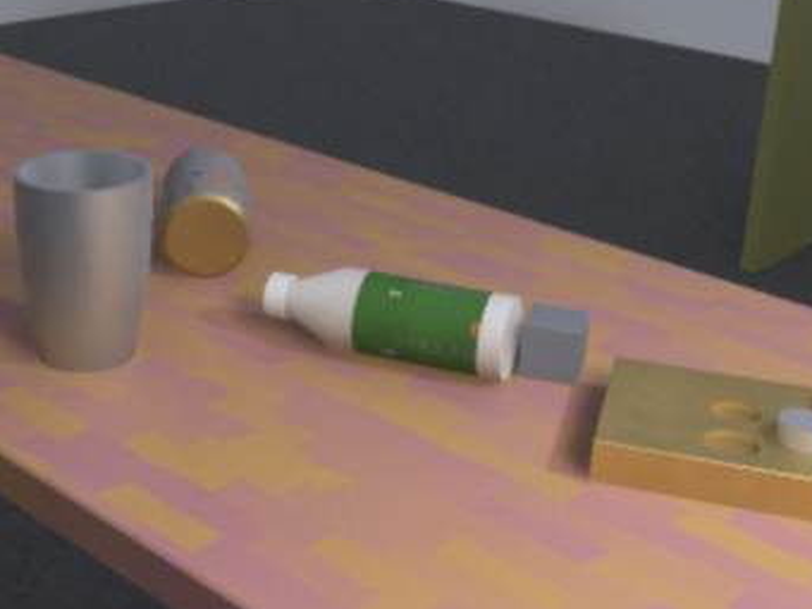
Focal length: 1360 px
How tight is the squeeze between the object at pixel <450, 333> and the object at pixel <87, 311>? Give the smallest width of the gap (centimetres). 7.8
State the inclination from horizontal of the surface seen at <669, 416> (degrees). 0
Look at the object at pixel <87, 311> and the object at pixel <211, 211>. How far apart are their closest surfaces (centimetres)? 9.2
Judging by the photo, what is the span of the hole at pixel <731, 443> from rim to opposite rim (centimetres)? 3.0
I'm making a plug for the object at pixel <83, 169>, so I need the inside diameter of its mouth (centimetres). 7.6
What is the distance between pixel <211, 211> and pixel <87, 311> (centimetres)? 17.7
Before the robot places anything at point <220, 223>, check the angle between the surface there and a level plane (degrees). 90
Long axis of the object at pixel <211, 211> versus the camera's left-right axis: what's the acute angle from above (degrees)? 81
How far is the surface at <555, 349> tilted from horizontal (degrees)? 90
